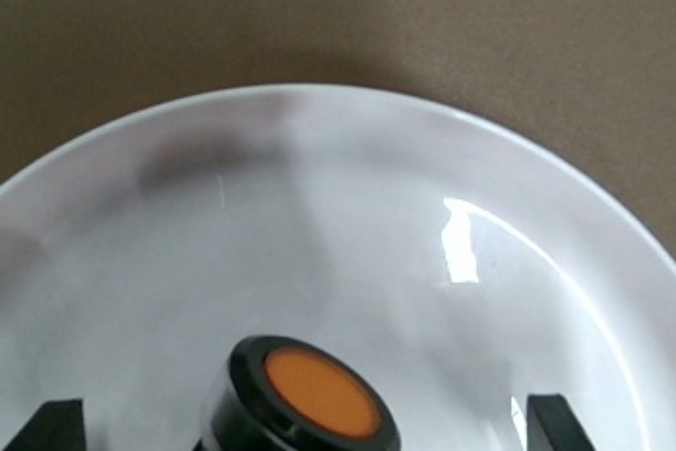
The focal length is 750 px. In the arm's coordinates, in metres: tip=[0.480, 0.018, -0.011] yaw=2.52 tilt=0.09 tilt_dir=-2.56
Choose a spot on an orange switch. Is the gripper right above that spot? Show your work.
Orange switch: pixel (295, 436)
Going straight down, the gripper lands at: (305, 411)
Error right in the image ≈ 0.000 m
Error up in the image ≈ 0.012 m, ignoring height (the point only appears below the landing spot because of the viewpoint)
Image right, in the arm's axes = (cos(yaw), sin(yaw)) = (cos(2.52), sin(2.52)) = (-0.813, 0.582)
Image up, in the arm's axes = (-sin(yaw), cos(yaw)) = (-0.582, -0.813)
Move = error right × image right + error up × image up = 0.000 × (-0.813, 0.582) + 0.012 × (-0.582, -0.813) = (-0.007, -0.010) m
Target = tip + move = (0.480, 0.018) + (-0.007, -0.010) = (0.473, 0.008) m
Length of the move = √((-0.007)² + (-0.010)²) = 0.012 m
Lined up (within 0.02 m)? 0.012 < 0.02, so yes
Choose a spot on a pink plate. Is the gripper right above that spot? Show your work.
Pink plate: pixel (545, 254)
Going straight down, the gripper lands at: (305, 411)
Error right in the image ≈ 0.051 m
Error up in the image ≈ 0.035 m
Image right, in the arm's axes = (cos(yaw), sin(yaw)) = (cos(2.52), sin(2.52)) = (-0.813, 0.582)
Image up, in the arm's axes = (-sin(yaw), cos(yaw)) = (-0.582, -0.813)
Move = error right × image right + error up × image up = 0.051 × (-0.813, 0.582) + 0.035 × (-0.582, -0.813) = (-0.062, 0.001) m
Target = tip + move = (0.480, 0.018) + (-0.062, 0.001) = (0.418, 0.019) m
Length of the move = √((-0.062)² + 0.001²) = 0.062 m
Lined up (within 0.02 m)? 0.062 ≥ 0.02, so no
